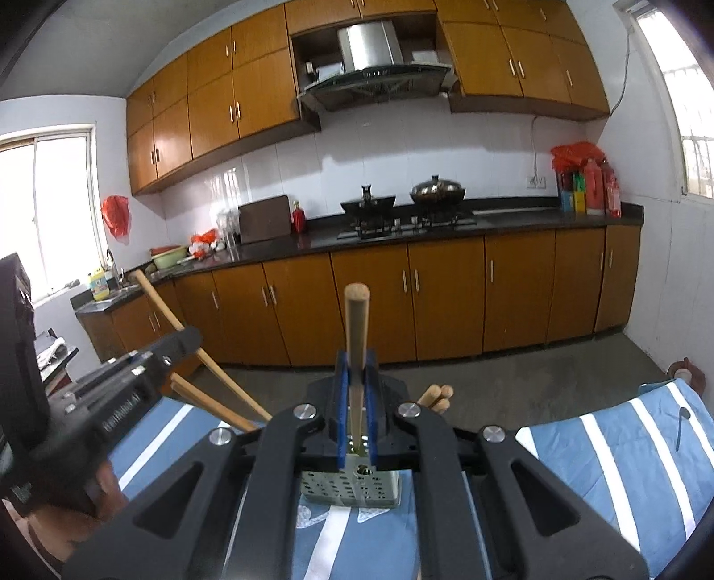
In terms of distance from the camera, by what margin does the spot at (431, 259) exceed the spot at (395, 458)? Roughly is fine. ~4 feet.
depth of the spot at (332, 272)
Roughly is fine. ~4 feet.
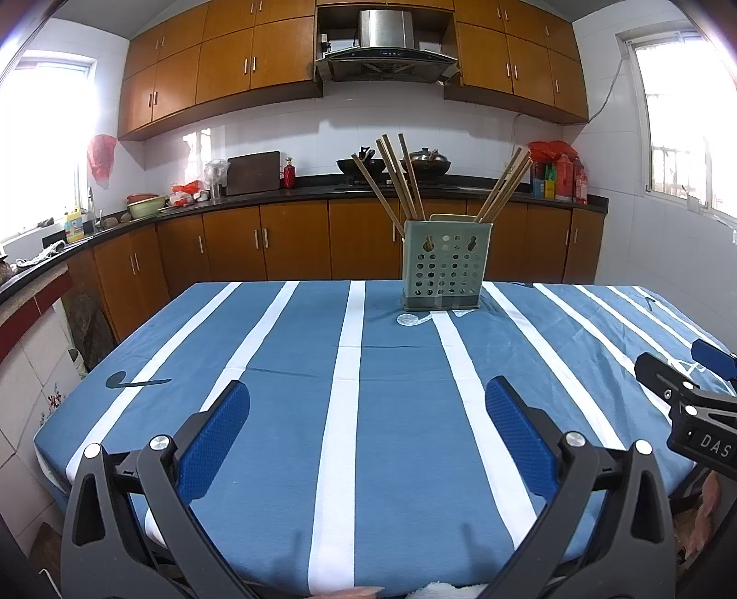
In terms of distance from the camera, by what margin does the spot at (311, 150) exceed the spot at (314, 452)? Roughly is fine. ~5 feet.
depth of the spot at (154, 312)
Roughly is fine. ~5 feet.
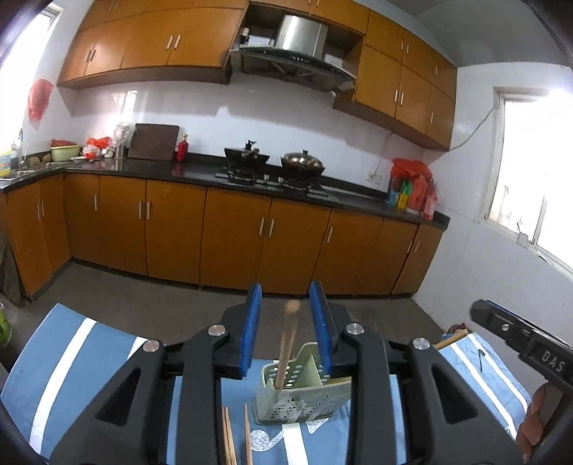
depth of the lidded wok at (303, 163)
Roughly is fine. ~5 feet.
